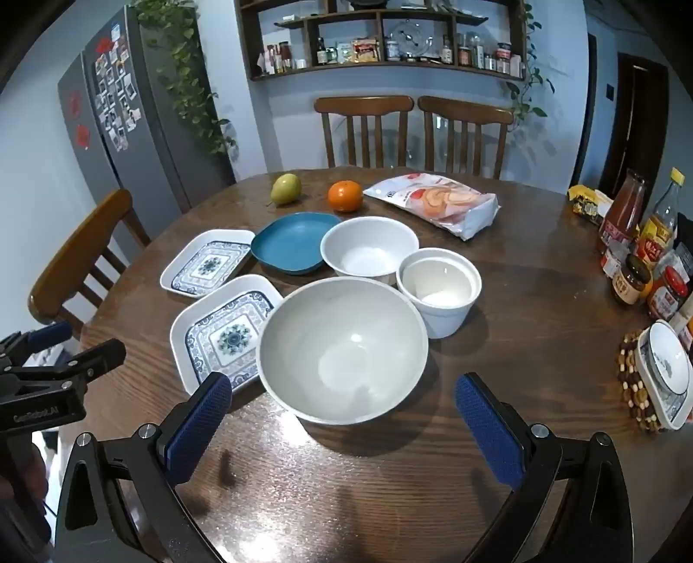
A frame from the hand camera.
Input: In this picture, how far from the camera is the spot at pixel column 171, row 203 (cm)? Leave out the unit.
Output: 104.0
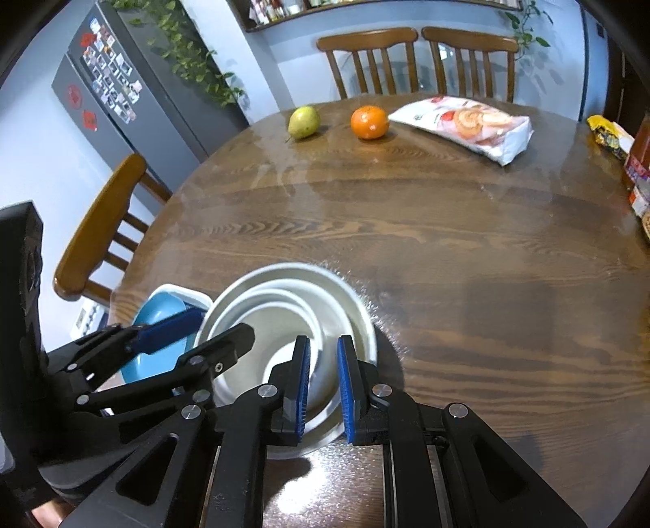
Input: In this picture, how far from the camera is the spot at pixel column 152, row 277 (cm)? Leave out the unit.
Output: 34.6
